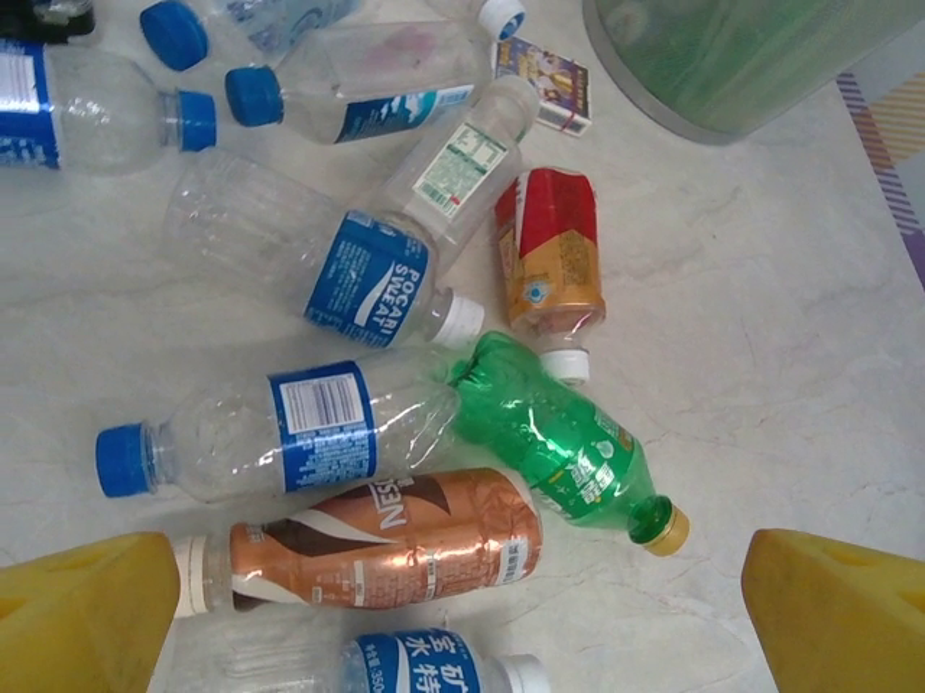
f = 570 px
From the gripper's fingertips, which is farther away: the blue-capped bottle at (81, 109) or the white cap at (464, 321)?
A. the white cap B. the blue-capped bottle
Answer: B. the blue-capped bottle
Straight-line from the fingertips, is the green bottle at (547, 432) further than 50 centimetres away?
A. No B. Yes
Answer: A. No
